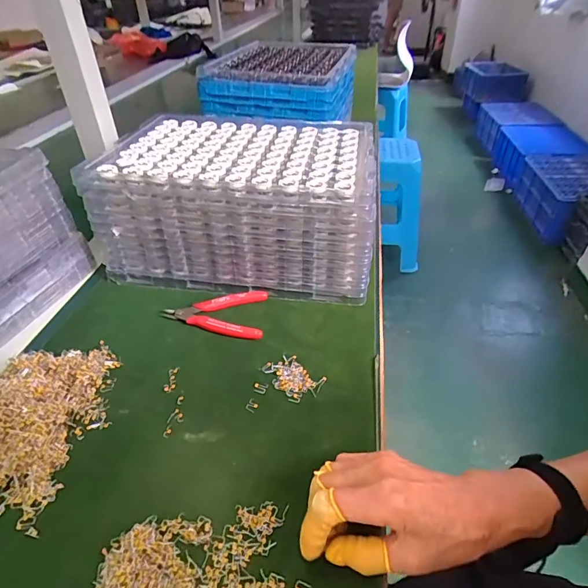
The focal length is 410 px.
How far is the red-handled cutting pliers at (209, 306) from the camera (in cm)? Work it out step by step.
Edges: (161, 314), (268, 293)
Physical size parallel to the image plane ≈ 13.4 cm
Apparent size = √((268 - 161)² + (314 - 293)²) = 109 px
Depth = focal length · physical size / apparent size = 410 · 13.4 / 109 = 50.4 cm
